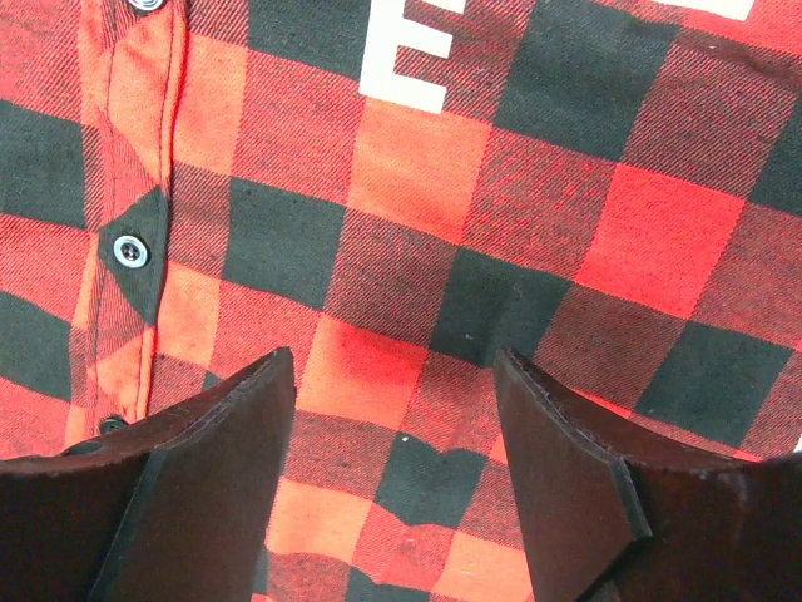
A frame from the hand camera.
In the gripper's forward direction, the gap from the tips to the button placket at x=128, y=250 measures 46 mm.
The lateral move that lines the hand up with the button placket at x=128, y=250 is 98 mm to the left.
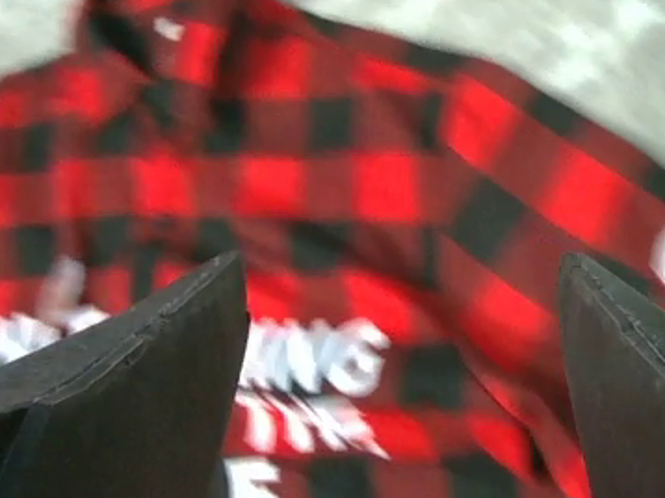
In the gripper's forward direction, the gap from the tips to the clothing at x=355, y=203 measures 166 mm.
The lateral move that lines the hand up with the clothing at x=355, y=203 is 35 mm to the left.
